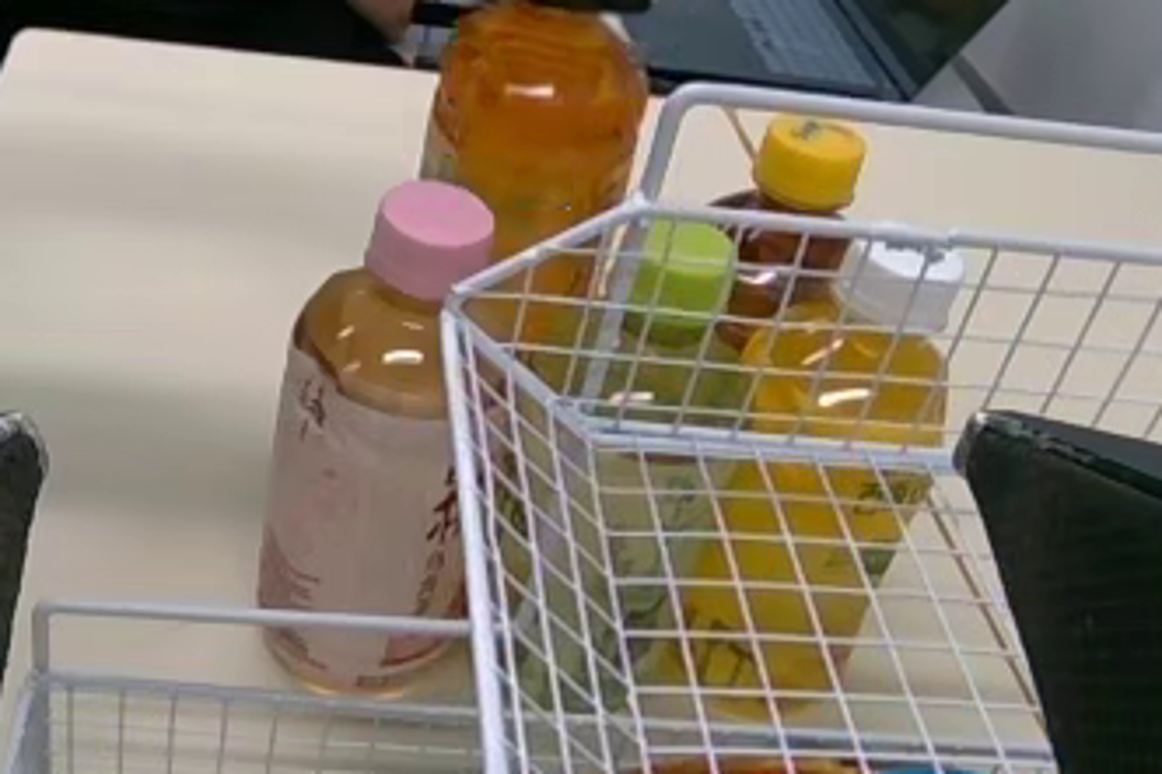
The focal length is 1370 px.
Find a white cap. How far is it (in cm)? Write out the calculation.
Position in the image: (904, 288)
Endpoints: (841, 281), (956, 295)
Span in pixels = sqrt((956 - 841)**2 + (295 - 281)**2) = 116 px
True span ~ 2.8 cm
Distance from the camera = focal length * true span / span in pixels = 1370 * 2.8 / 116 = 33.1 cm
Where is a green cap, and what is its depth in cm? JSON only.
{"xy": [687, 271], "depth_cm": 32.6}
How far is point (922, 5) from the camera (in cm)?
104.6
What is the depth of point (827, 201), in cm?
39.0
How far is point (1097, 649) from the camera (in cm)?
8.5
